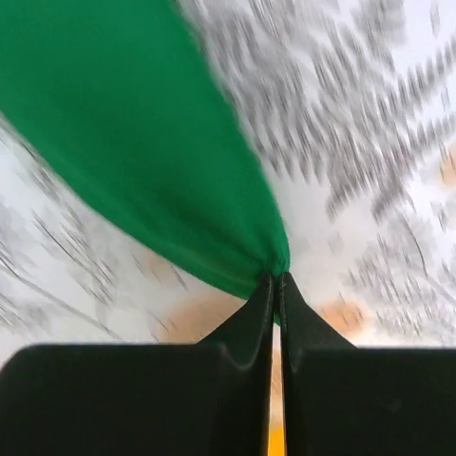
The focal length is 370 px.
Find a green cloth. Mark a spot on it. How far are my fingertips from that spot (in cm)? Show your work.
Where the fingertips would meet: pixel (277, 280), depth: about 14.9 cm
Green cloth: pixel (104, 83), depth: about 11.2 cm
Forward = object depth - fingertip depth = 11.2 - 14.9 = -3.7 cm
Right of the fingertips: about -5.2 cm
Down from the fingertips: about -6.4 cm
Total distance = sqrt(forward^2 + right^2 + down^2) = sqrt((-3.7)^2 + (-5.2)^2 + (-6.4)^2) = 9.0 cm
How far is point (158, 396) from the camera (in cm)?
3.1
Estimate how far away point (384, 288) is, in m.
0.16
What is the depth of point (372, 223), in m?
0.15
